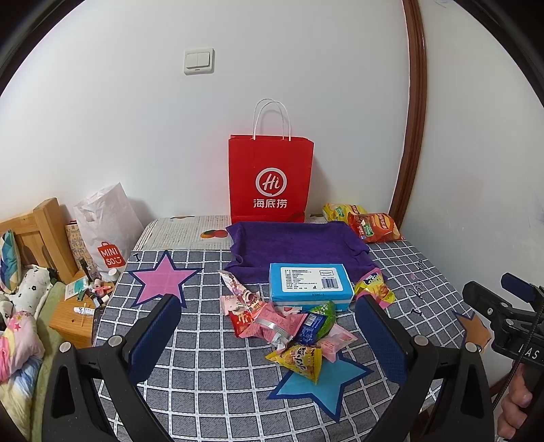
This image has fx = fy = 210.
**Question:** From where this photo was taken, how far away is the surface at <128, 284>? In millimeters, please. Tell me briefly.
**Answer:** Relative to the camera, the surface at <128, 284> sits at a depth of 397 mm.

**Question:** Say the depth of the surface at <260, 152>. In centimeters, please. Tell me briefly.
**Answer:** The distance from the camera to the surface at <260, 152> is 50.7 cm.

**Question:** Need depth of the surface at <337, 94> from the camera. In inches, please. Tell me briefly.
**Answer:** In camera coordinates, the surface at <337, 94> has a depth of 21.5 in.

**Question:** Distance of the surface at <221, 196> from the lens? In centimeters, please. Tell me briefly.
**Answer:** The surface at <221, 196> appears at a camera distance of 68.2 cm.

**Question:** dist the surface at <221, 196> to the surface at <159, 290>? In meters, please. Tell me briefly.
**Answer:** The distance separating the surface at <221, 196> and the surface at <159, 290> is roughly 0.385 m.

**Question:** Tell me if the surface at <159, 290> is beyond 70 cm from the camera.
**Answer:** no

